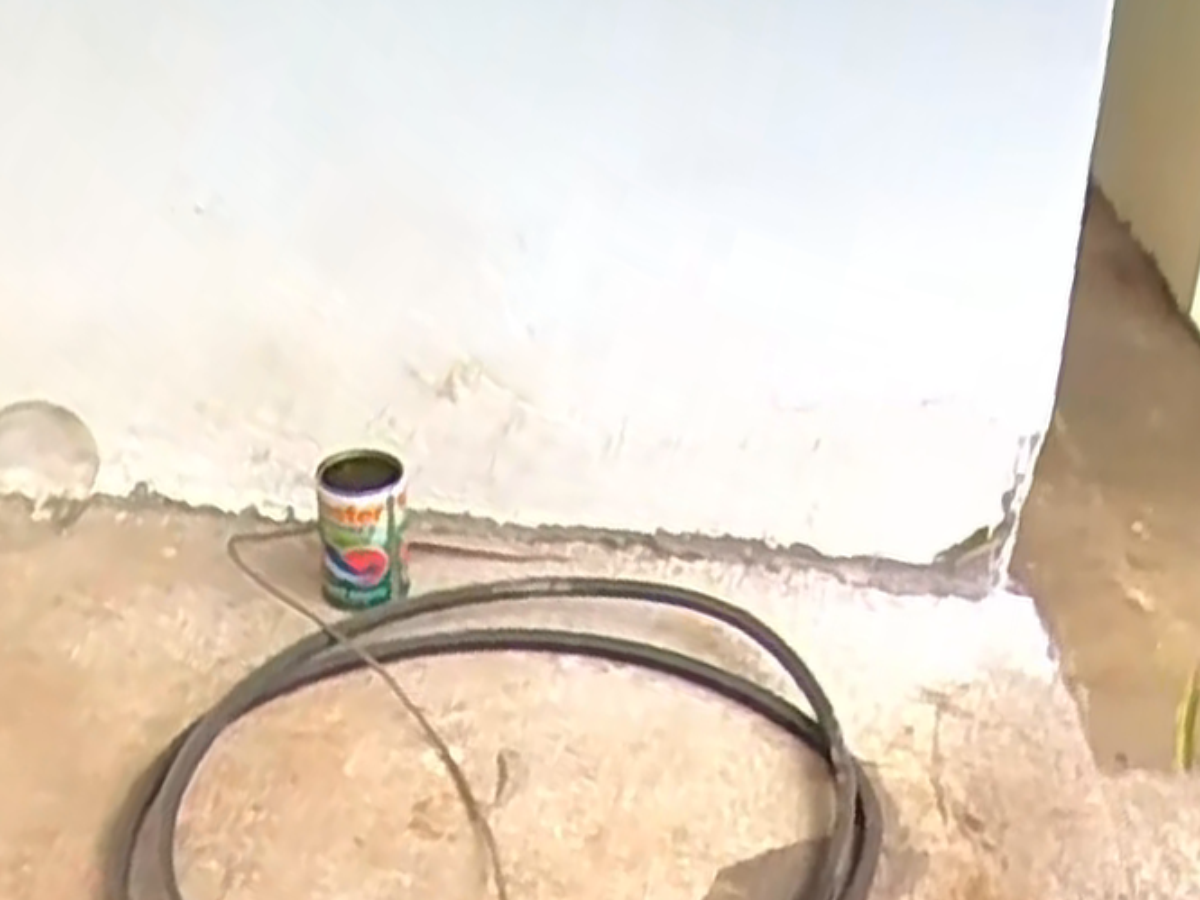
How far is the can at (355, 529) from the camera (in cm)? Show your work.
Endpoints: (359, 448), (366, 609)
Real size ≈ 9.7 cm
Apparent size = √((366 - 359)² + (609 - 448)²) = 161 px
Focal length ≈ 1370 px
Depth = focal length · real size / apparent size = 1370 · 9.7 / 161 = 82.5 cm
